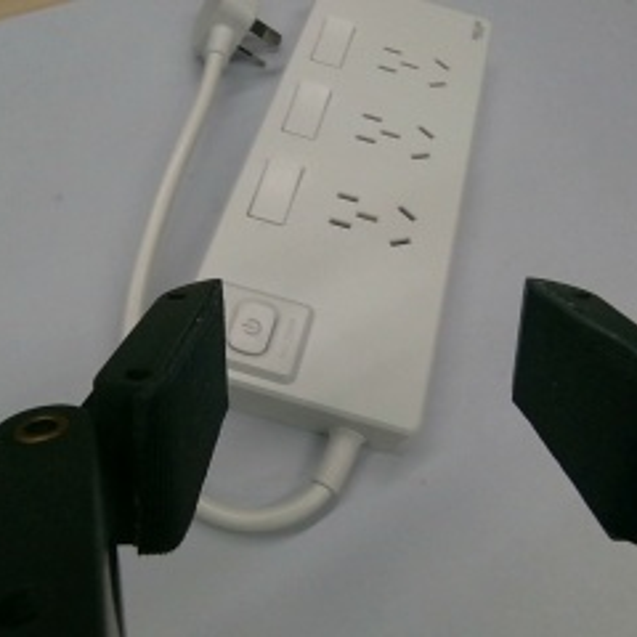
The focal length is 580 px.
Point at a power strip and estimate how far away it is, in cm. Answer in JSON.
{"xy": [327, 256], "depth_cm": 20.6}
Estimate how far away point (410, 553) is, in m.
0.189
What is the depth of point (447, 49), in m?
0.265
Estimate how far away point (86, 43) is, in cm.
27.2
